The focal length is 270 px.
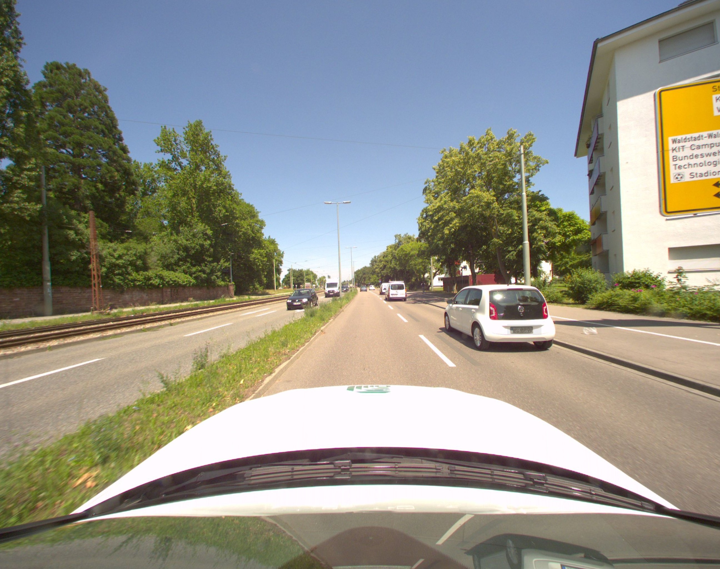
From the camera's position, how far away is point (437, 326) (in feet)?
31.4

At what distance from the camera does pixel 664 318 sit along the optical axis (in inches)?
331

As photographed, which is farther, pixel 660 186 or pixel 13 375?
pixel 660 186

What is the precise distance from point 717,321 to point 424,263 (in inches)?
1466

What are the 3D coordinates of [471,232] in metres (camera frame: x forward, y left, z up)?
(23.38, -9.22, 4.27)

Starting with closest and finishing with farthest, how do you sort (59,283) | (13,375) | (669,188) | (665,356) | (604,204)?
1. (665,356)
2. (13,375)
3. (669,188)
4. (604,204)
5. (59,283)

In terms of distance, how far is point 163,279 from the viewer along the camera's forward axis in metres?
29.3

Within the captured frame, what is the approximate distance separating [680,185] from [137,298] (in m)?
36.4

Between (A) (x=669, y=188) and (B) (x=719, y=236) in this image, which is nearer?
(A) (x=669, y=188)

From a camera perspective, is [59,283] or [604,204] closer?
[604,204]

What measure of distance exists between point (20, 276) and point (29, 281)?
521 millimetres

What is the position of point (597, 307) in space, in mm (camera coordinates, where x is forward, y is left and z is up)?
(11505, -9925, -1055)

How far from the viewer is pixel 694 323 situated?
24.3 feet

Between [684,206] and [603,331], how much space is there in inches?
132

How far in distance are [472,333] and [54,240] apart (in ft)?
91.4

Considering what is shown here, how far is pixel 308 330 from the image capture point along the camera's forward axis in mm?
8101

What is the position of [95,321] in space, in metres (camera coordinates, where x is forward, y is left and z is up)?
(16.91, 16.89, -2.36)

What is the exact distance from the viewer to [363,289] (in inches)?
2577

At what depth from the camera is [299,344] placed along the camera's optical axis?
255 inches

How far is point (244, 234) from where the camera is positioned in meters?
46.8

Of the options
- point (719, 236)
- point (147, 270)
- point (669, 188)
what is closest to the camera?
point (669, 188)

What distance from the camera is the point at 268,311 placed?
63.0 ft

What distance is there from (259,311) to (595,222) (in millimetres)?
27693
